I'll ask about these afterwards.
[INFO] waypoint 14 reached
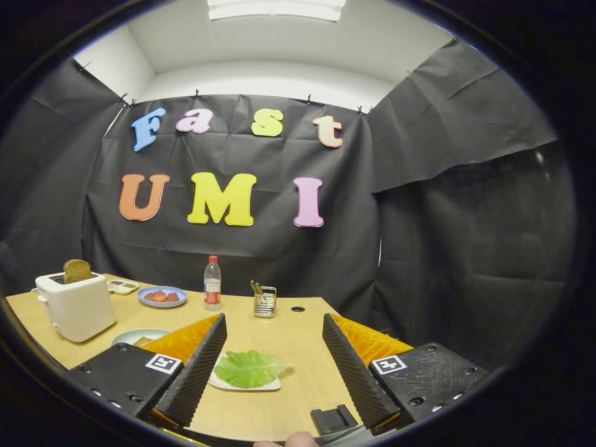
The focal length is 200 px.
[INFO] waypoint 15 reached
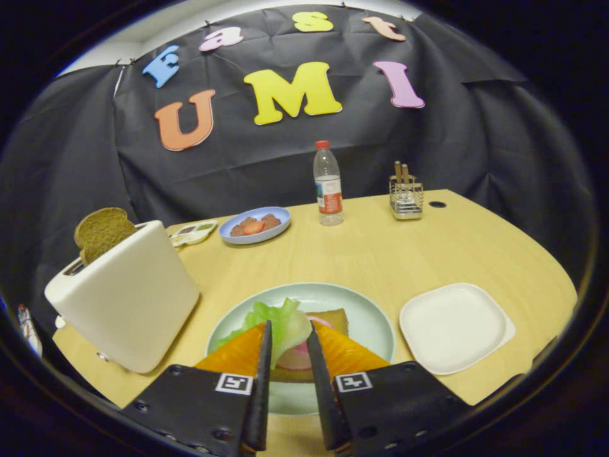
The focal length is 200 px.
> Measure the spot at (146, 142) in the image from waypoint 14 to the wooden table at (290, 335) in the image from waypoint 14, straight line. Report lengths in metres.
1.375
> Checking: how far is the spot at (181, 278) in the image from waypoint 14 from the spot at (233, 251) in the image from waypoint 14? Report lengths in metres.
0.332
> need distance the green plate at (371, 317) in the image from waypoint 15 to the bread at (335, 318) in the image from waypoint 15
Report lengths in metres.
0.044
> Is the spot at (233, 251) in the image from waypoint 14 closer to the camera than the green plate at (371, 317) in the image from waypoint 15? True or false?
false
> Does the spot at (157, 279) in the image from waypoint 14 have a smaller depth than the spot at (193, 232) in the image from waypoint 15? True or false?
false
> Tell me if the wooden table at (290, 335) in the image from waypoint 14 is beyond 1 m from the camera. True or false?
false
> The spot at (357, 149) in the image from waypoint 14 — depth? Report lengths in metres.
1.147
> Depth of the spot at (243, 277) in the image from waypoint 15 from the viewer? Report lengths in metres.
0.366
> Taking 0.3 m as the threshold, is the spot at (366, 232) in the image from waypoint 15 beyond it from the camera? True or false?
true
